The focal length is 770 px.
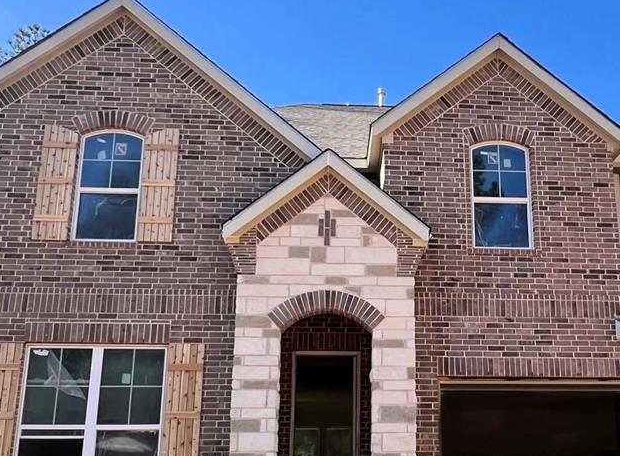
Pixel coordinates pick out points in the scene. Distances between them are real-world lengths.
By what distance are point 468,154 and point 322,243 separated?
9.16 feet

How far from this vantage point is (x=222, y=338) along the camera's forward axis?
10.9m

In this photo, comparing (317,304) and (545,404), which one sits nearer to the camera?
(317,304)

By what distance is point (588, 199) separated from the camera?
11.4m

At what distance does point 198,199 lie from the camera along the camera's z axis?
11412 millimetres

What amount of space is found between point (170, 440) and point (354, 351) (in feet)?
10.5

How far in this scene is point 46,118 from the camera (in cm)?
1174

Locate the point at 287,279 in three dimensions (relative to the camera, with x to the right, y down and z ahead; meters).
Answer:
(-0.30, 0.70, 10.54)

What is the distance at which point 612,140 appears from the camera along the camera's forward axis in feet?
38.0

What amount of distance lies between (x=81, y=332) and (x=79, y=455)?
1606 millimetres

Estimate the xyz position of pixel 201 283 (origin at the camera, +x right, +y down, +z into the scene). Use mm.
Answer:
(-1514, 778, 11068)

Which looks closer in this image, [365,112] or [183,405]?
[183,405]

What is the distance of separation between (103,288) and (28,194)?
1.78m

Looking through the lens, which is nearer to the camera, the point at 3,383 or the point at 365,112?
the point at 3,383

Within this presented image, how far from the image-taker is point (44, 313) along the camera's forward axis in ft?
36.1

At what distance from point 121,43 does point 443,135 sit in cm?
515

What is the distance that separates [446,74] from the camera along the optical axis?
1169cm

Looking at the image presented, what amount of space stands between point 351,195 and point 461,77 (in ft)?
9.15

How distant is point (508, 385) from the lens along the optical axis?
11056 mm

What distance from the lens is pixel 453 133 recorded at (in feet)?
38.3

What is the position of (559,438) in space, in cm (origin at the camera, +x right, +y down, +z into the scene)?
(531, 449, 1614)
